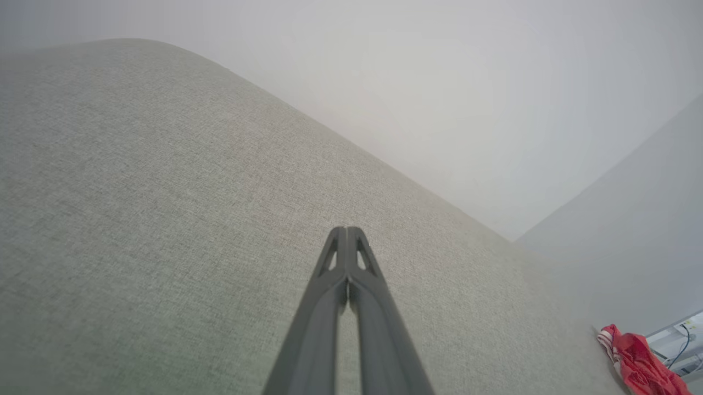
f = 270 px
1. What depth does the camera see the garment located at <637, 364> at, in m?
approx. 0.361 m
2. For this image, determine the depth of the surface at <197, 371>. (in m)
approx. 0.144 m
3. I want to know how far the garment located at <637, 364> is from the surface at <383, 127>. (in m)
approx. 0.608 m
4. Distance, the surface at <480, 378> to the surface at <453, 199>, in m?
approx. 0.573 m
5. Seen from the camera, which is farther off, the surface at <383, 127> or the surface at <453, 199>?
the surface at <453, 199>
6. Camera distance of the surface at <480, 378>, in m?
approx. 0.227 m
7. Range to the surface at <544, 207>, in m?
approx. 0.742 m
